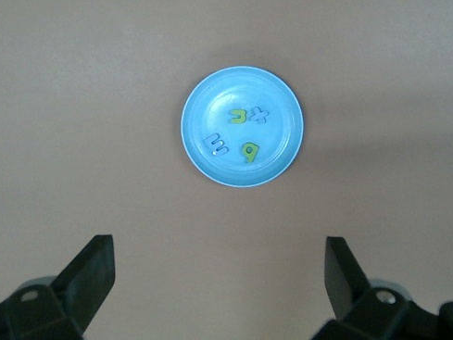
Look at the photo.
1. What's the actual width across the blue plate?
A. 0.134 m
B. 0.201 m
B. 0.201 m
